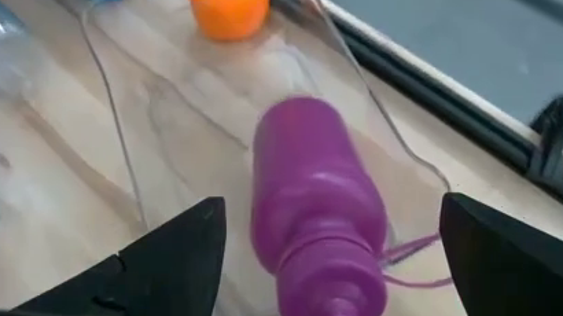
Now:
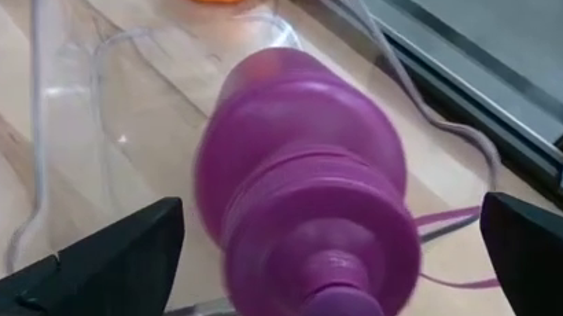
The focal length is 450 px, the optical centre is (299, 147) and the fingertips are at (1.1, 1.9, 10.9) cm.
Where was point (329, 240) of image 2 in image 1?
[335, 293]
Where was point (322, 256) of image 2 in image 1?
[331, 302]
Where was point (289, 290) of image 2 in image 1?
out of view
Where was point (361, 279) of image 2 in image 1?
[353, 314]
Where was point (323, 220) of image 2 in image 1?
[331, 282]
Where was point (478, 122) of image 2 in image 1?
[458, 119]
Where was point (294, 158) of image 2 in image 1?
[315, 244]
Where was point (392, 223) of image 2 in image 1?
[369, 281]
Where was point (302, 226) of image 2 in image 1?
[320, 286]
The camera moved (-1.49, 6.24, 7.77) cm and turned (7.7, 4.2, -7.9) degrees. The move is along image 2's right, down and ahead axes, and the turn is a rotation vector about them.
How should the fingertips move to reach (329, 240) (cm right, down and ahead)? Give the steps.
In image 1: (335, 293)
Lens distortion: small
Corrected for the turn = (335, 293) rotated by (-7.7, -4.2, 7.9) degrees = (277, 364)
Parallax in y = 364 - 240 = 124 px
Pixels from centre = 364 - 147 = 217 px
Depth = (focal length × move down - pixels from centre × move ahead) / parallax = (450 × 6.24 - 217 × 7.77) / 124 = (2808 - 1686.09) / 124 = 1121.91 / 124 = 9.0 cm
Right of the camera = (x - centre x) × depth / focal length = (329 - 299) × 9.0 / 450 = 0.6 cm
Down from the camera = (y - centre y) × depth / focal length = (240 - 147) × 9.0 / 450 = 1.9 cm
From the fingertips = (right, down, depth) - fingertips = (0.6, 1.9, 9.0) - (1.1, 1.9, 10.9) = (-0.5, 0.0, -1.9) cm
Would closing now pinch that exact spot? yes
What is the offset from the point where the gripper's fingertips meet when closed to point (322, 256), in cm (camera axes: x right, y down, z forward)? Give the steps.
In image 1: (331, 302)
Lens distortion: small
Corrected for the turn = (331, 302) rotated by (-7.7, -4.2, 7.9) degrees = (272, 374)
Parallax in y = 374 - 256 = 118 px
Pixels from centre = 374 - 147 = 227 px
Depth = (focal length × move down - pixels from centre × move ahead) / parallax = (450 × 6.24 - 227 × 7.77) / 118 = (2808 - 1763.79) / 118 = 1044.21 / 118 = 8.8 cm
Right of the camera = (x - centre x) × depth / focal length = (322 - 299) × 8.8 / 450 = 0.4 cm
Down from the camera = (y - centre y) × depth / focal length = (256 - 147) × 8.8 / 450 = 2.1 cm
From the fingertips = (right, down, depth) - fingertips = (0.4, 2.1, 8.8) - (1.1, 1.9, 10.9) = (-0.7, 0.2, -2.1) cm
Would closing now pinch that exact spot? yes
